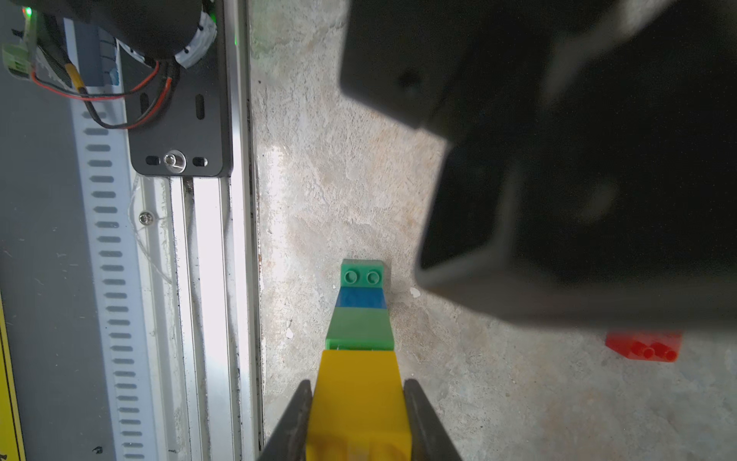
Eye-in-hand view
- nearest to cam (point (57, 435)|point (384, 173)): Point (384, 173)
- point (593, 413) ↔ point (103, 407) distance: 43 cm
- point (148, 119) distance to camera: 18 cm
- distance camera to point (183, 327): 22 cm
